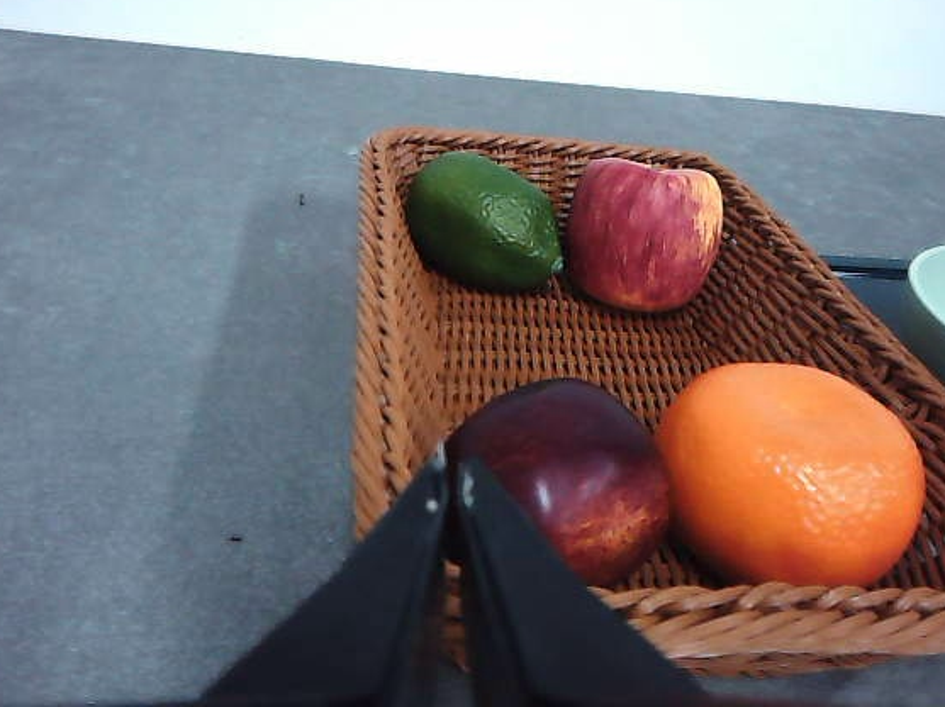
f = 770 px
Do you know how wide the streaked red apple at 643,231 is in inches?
I'd say 2.7 in.
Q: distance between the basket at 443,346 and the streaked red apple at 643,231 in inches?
approx 4.0 in
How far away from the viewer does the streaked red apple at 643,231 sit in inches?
About 13.2 in.
